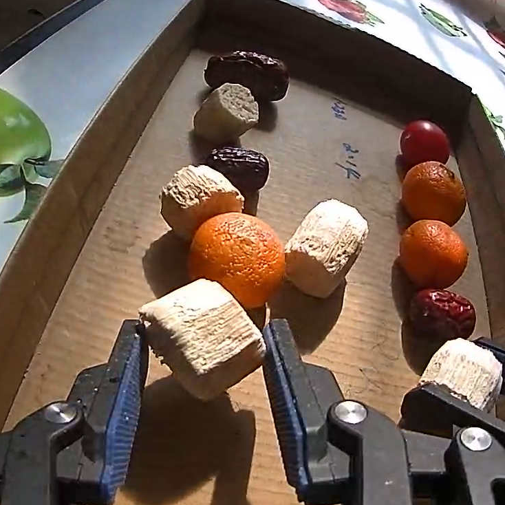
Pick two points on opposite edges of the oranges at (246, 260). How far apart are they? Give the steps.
True size ≈ 3.3 cm
Endpoints: (194, 231), (282, 281)
Apparent size = √((282 − 194)² + (281 − 231)²) = 101 px
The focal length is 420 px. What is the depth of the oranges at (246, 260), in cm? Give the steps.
Depth = focal length × true size / apparent size = 420 × 3.3 / 101 = 13.7 cm
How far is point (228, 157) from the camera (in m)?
0.172
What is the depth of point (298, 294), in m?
0.158
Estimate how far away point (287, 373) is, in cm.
9.3
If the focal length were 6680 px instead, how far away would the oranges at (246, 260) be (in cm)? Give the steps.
Depth = focal length × true size / apparent size = 6680 × 3.3 / 101 = 218.3 cm
